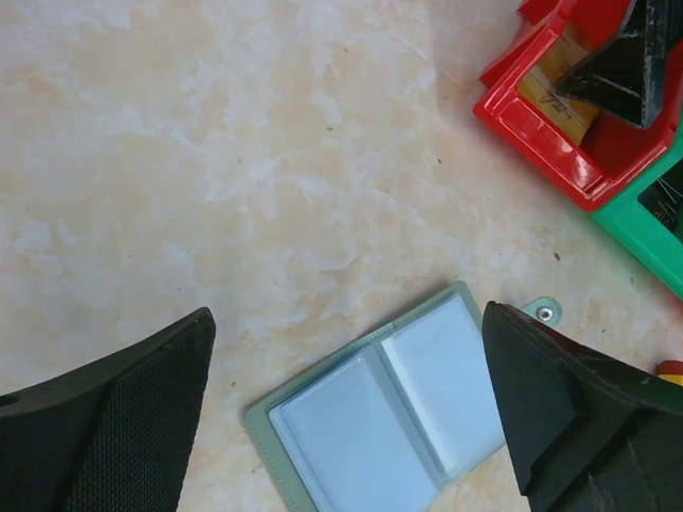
Please tell me the depth of the spot at (635,291) as seen from the camera.
The camera is 38.0 cm from the spot at (635,291).
Which object has the greater depth, the spot at (73,466) or the spot at (457,305)?
Probably the spot at (457,305).
Estimate the distance from the camera to the spot at (322,405).
Somewhere near 25.1 cm.
Camera-to-spot at (36,345) range?
Roughly 21.3 cm from the viewpoint.
Give an estimate of the distance between the spot at (73,466) and the spot at (36,345).
Roughly 17.1 cm in a straight line.
